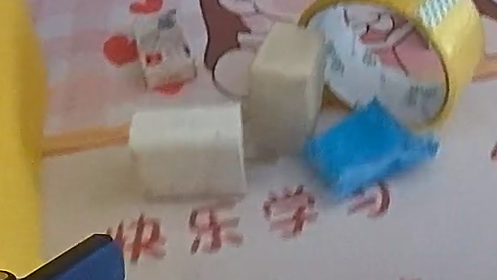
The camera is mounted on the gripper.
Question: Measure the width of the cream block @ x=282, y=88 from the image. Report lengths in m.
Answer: 0.036

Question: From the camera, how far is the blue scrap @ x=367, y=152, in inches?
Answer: 11.6

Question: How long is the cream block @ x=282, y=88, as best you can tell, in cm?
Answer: 6.6

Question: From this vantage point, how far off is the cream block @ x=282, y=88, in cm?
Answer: 28.7

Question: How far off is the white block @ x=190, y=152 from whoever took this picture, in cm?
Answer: 26.8

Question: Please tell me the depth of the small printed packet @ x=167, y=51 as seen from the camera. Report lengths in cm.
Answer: 35.3

